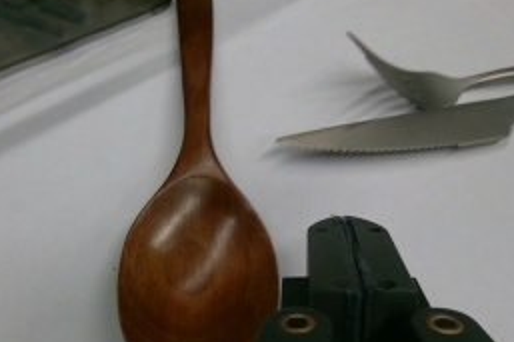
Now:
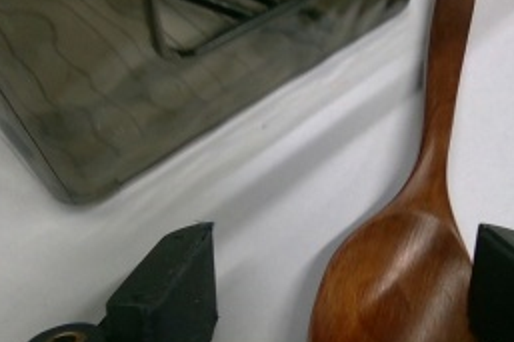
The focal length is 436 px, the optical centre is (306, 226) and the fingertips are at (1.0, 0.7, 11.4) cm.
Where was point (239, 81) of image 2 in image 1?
out of view
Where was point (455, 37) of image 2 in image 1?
[202, 31]
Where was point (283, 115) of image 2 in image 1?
[15, 93]
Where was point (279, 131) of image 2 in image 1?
[7, 105]
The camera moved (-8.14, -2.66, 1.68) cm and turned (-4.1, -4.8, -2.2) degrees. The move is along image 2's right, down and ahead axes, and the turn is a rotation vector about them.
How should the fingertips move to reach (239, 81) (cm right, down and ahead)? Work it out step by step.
Same point in image 1: out of view, so can't triangulate
Estimated depth ~ 12.6 cm
Right of the camera = (x - centre x) * depth / focal length = (239 - 306) * 12.6 / 436 = -1.9 cm
Down from the camera = (y - centre y) * depth / focal length = (81 - 226) * 12.6 / 436 = -4.2 cm
From the fingertips = (right, down, depth) - fingertips = (-1.9, -4.2, 12.6) - (1.0, 0.7, 11.4) = (-2.9, -4.9, 1.2) cm
Would the fingertips close on that exact spot? no
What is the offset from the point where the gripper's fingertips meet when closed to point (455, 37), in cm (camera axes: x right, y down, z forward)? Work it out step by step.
Same point in image 1: (202, 31)
Lens distortion: small
Without the rotation = (202, 31) rotated by (4.1, 4.8, 2.2) degrees = (245, -8)
Shift in x = 245 - 455 = -210 px
Pixels from centre = 245 - 306 = -61 px
Depth = (focal length * move right - pixels from centre * move ahead) / shift = (436 * (-8.14) - (-61) * 1.68) / (-210) = (-3549.04 - (-102.48)) / (-210) = -3446.56 / (-210) = 16.4 cm
Right of the camera = (x - centre x) * depth / focal length = (455 - 306) * 16.4 / 436 = 5.6 cm
Down from the camera = (y - centre y) * depth / focal length = (37 - 226) * 16.4 / 436 = -7.1 cm
From the fingertips = (right, down, depth) - fingertips = (5.6, -7.1, 16.4) - (1.0, 0.7, 11.4) = (4.6, -7.8, 5.0) cm
Would the fingertips close on that exact spot? no
